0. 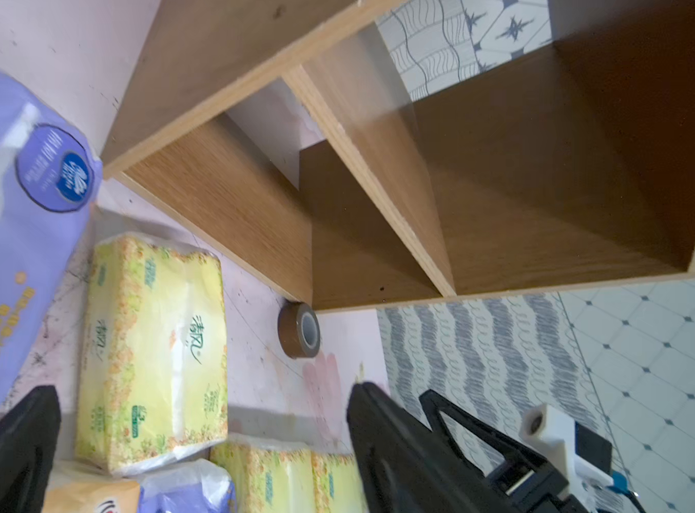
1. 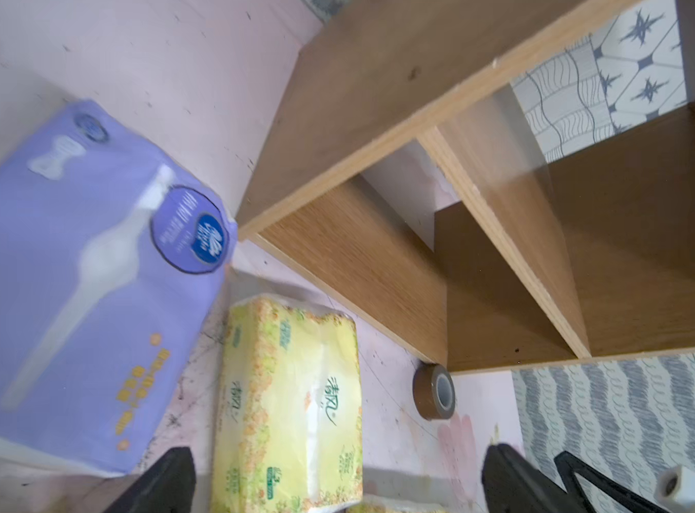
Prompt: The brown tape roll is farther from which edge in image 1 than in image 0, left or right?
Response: left

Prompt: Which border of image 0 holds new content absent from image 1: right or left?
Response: right

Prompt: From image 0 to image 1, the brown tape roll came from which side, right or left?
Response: left

